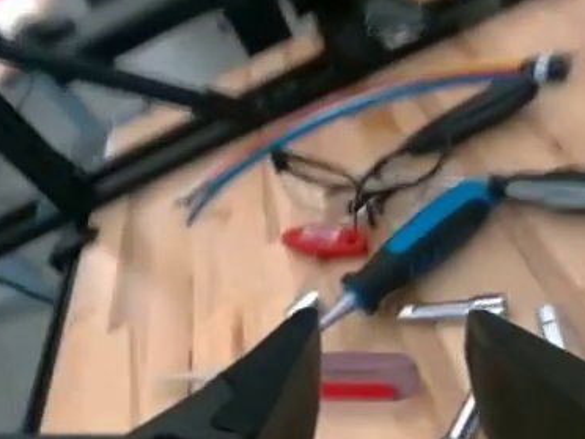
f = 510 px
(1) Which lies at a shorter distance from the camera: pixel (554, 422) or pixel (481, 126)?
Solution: Pixel (554, 422)
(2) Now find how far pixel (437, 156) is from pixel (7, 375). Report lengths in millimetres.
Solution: About 1881 mm
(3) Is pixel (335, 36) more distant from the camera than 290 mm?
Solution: Yes
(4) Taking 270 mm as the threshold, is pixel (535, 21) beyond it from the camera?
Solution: Yes
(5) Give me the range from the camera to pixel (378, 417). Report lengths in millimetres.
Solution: About 287 mm
